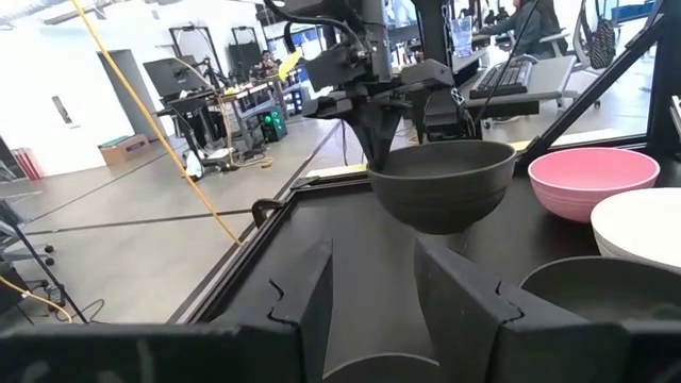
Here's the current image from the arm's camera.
Relative to my fingers, the white bowl near <636, 216> is on my right.
